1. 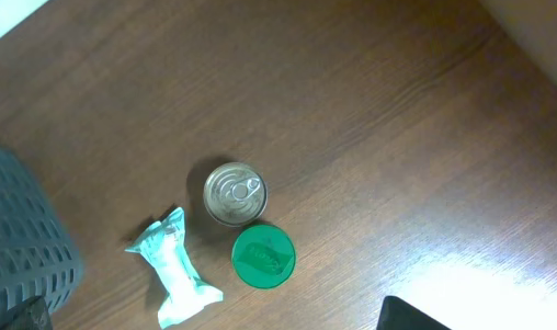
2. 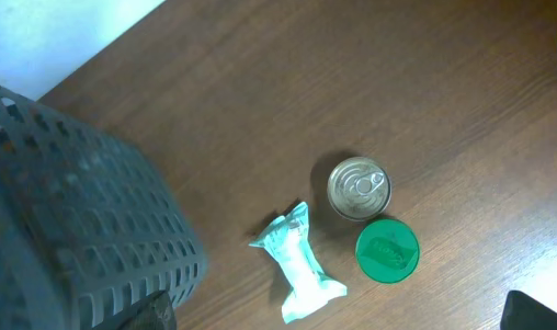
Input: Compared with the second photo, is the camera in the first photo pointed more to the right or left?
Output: right
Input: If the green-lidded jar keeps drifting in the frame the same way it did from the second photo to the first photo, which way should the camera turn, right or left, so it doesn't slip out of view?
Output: left
